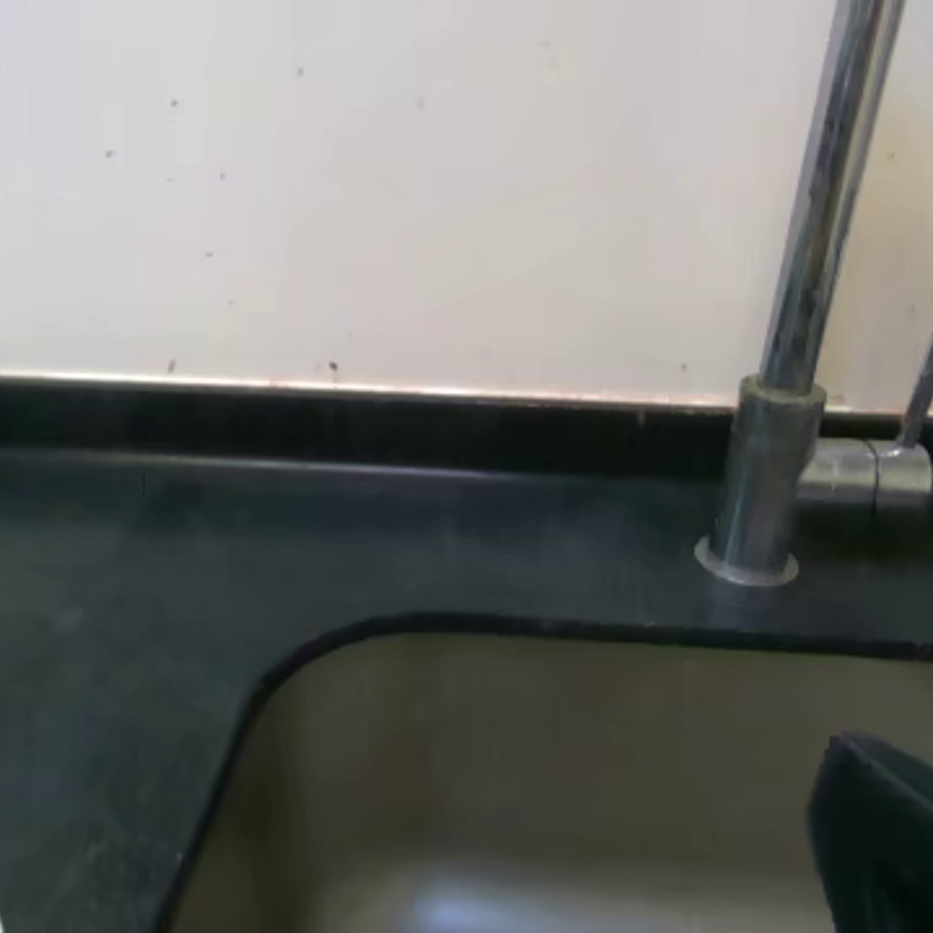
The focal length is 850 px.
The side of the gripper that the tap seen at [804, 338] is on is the right.
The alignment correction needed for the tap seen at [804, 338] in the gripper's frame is 0.17 m to the right and 0.05 m down.
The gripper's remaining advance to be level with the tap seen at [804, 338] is 0.28 m.
